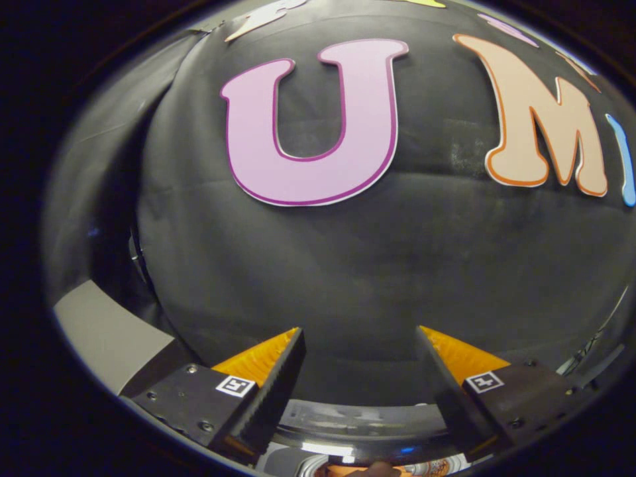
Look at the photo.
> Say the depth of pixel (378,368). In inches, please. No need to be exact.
It's roughly 11 in from the lens.
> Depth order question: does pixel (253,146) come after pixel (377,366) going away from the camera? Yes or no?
No.
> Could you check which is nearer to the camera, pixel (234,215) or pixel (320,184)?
Pixel (320,184) is in front.
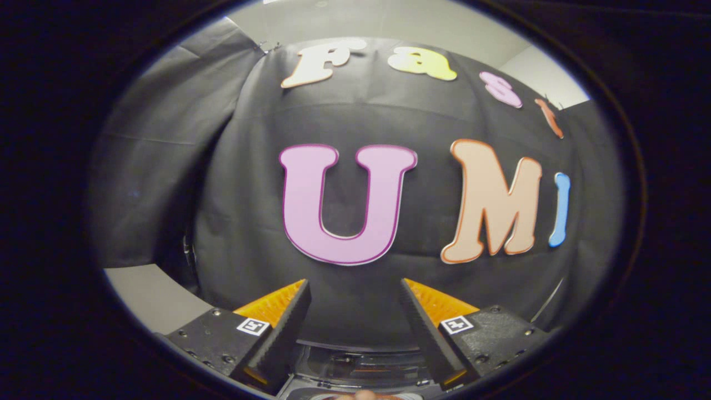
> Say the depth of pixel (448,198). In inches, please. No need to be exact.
It's roughly 14 in from the lens.
